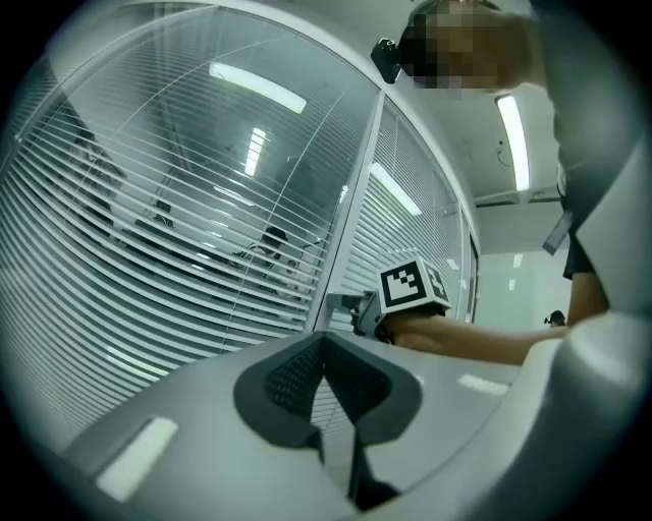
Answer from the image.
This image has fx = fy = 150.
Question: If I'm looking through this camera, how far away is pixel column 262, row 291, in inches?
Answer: 10.8

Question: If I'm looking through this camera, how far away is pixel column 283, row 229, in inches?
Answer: 11.7

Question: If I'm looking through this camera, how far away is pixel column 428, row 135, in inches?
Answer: 37.4

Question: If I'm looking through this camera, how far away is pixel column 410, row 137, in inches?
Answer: 29.3

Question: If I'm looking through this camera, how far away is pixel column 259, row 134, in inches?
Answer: 11.0

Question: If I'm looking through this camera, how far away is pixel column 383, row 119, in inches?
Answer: 23.3

